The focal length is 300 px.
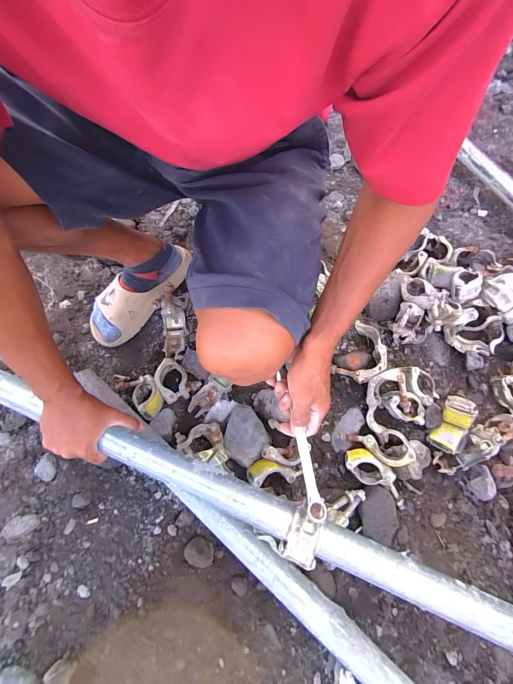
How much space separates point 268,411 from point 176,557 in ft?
0.930

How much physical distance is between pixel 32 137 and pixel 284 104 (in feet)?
0.970

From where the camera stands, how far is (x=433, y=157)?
0.806 feet

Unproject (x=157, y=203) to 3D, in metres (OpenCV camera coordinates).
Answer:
(-0.162, -0.229, 0.490)

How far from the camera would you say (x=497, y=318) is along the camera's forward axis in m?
0.653

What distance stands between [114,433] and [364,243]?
1.493 ft

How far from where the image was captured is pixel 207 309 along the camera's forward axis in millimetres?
349

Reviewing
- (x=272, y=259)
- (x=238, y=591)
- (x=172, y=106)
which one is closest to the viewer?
(x=172, y=106)

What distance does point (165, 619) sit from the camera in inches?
19.40

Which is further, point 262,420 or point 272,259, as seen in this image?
point 262,420

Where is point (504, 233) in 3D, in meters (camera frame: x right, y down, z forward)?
(0.680, -0.301, 0.816)

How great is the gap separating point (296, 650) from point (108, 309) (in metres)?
0.689

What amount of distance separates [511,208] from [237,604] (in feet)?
3.663

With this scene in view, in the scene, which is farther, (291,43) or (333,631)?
(333,631)

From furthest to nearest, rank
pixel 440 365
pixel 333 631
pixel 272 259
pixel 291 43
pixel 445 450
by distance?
pixel 440 365, pixel 445 450, pixel 333 631, pixel 272 259, pixel 291 43

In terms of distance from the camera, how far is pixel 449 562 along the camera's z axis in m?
0.568

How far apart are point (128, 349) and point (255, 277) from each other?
0.443 metres

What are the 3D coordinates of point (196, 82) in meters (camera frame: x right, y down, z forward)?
(-0.037, -0.163, 0.182)

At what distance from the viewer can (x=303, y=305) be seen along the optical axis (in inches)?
14.19

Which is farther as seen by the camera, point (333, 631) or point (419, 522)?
point (419, 522)

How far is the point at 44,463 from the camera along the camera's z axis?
1.838 feet

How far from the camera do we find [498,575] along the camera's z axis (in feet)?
1.845

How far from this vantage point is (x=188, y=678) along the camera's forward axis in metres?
0.473
